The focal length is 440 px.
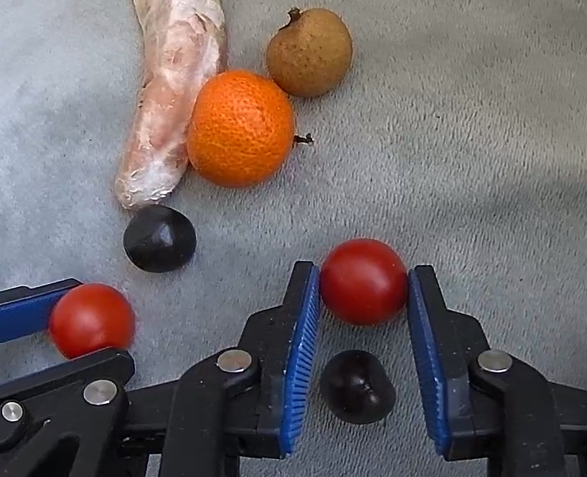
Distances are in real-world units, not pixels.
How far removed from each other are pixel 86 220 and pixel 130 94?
0.054 m

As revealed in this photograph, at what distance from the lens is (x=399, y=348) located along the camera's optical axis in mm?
130

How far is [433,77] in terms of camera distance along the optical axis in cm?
13.3

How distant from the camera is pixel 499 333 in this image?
12.2cm

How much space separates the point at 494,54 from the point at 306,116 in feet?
0.223

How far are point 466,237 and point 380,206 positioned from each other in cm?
2.8

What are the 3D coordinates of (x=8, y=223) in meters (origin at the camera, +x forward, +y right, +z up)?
(0.176, -0.133, 0.001)

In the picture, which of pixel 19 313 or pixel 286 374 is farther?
pixel 19 313

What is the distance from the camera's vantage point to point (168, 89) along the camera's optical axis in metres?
0.137

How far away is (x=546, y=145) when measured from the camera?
0.121 m

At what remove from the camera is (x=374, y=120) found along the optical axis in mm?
138

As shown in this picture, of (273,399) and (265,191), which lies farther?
(265,191)

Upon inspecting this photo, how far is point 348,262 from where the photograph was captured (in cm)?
11.8

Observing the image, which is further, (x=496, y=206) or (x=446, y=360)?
(x=496, y=206)

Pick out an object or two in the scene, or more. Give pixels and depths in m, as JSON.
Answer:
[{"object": "grape", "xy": [357, 387], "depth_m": 0.116}]

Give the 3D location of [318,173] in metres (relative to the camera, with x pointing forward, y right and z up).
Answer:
(0.142, 0.008, 0.021)

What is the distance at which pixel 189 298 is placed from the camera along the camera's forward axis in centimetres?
15.0

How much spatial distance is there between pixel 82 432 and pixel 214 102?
9.3 centimetres
